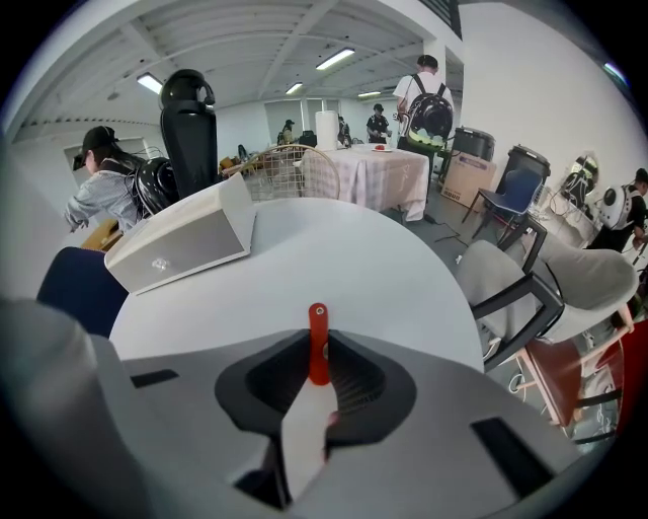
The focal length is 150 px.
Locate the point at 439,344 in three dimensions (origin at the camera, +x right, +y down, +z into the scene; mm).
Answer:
(95, 71, 95)

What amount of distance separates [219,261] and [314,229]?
0.444 ft

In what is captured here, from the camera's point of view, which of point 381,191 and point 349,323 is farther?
point 381,191

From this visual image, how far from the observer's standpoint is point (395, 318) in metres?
0.118

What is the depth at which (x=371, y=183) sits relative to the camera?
68.9 centimetres

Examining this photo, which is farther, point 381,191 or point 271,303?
point 381,191

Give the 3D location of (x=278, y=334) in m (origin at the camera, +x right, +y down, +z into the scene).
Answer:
(-0.037, 0.066, 0.120)

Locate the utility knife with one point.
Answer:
(318, 326)

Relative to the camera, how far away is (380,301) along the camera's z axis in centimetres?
13.1

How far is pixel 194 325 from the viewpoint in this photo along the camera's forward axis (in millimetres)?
121

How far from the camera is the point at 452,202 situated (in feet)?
5.603

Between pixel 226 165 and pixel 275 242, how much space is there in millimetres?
6130

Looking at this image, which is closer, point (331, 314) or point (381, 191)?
point (331, 314)

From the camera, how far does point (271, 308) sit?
5.29 inches

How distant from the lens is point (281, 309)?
133 mm

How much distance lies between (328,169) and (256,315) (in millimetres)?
873

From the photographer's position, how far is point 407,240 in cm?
18.3

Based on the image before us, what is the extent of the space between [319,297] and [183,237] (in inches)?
6.50
